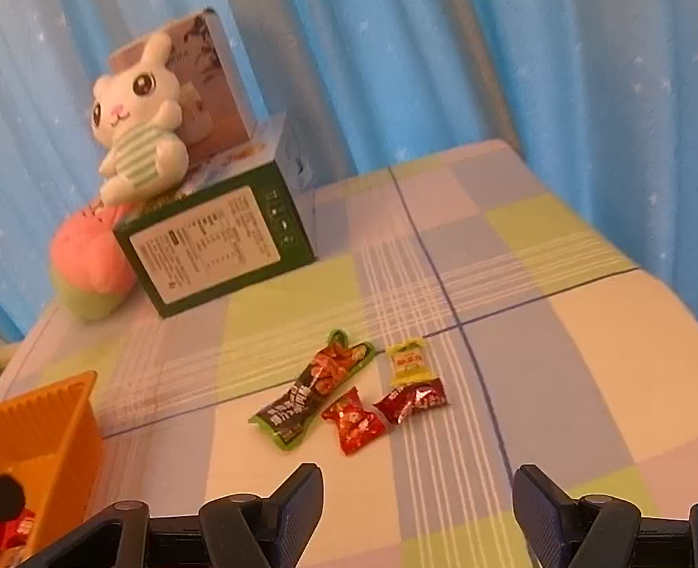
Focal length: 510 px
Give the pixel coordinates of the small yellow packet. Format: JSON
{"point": [408, 360]}
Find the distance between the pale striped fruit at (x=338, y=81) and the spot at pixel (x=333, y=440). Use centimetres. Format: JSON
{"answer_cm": null}
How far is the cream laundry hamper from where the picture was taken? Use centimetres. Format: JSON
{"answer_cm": null}
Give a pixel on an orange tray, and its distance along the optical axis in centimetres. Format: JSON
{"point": [32, 426], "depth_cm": 45.0}
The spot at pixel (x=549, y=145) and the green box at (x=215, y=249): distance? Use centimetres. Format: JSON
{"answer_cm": 55.2}
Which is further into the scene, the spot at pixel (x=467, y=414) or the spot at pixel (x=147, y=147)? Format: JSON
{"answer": "spot at pixel (x=147, y=147)"}
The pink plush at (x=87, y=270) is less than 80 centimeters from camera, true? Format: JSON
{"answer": true}
